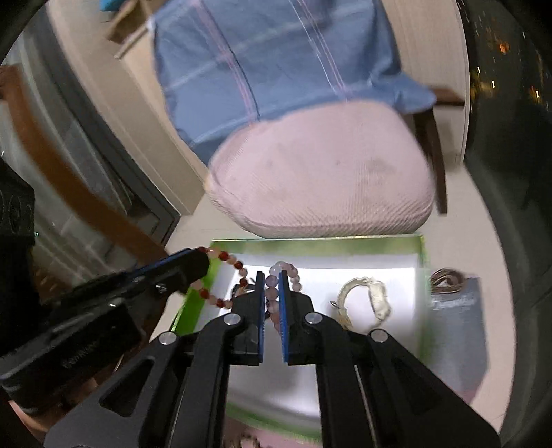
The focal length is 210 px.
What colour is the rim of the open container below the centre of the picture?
The rim of the container is green.
ok so point 212,273 and point 376,249, which one is further away from the camera in this shot
point 212,273
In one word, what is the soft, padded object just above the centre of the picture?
Cushion
Quick one: depth of the green box located at 422,255 in millimetres? Roughly is fine.
168
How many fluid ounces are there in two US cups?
16 fluid ounces
Okay, point 123,203 versus point 122,156: which one's closer to the camera?
point 122,156
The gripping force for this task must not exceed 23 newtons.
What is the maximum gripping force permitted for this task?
23 newtons
Between point 230,379 and point 198,214, what's closest to the camera?
point 230,379
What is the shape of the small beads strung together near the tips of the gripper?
The beads are round.
